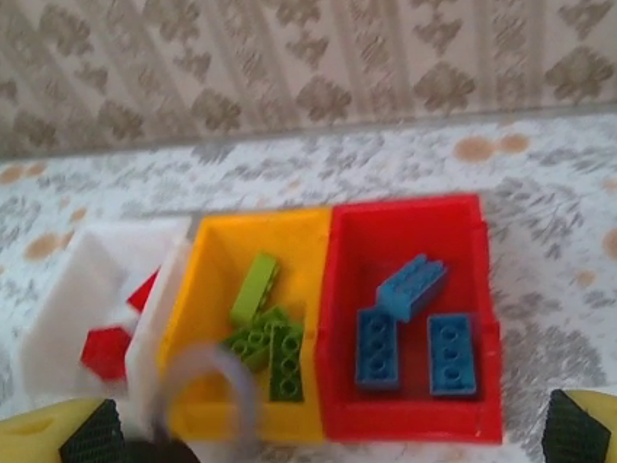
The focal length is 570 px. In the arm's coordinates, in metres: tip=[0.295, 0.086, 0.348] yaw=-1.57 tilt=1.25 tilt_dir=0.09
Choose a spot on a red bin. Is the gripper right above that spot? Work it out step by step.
Red bin: at (410, 212)
Going straight down, the gripper lands: below the image
Error right in the image ≈ 0.008 m
Error up in the image ≈ 0.284 m
Image right, in the arm's axes = (cos(yaw), sin(yaw)) = (cos(-1.57), sin(-1.57)) = (0.001, -1.000)
Image up, in the arm's axes = (-sin(yaw), cos(yaw)) = (1.000, 0.001)
Move = error right × image right + error up × image up = 0.008 × (0.001, -1.000) + 0.284 × (1.000, 0.001) = (0.284, -0.008) m
Target = tip + move = (0.295, 0.086) + (0.284, -0.008) = (0.579, 0.078) m
Distance to move = √(0.284² + (-0.008)²) = 0.284 m
Lined up (within 0.02 m)? 0.284 ≥ 0.02, so no
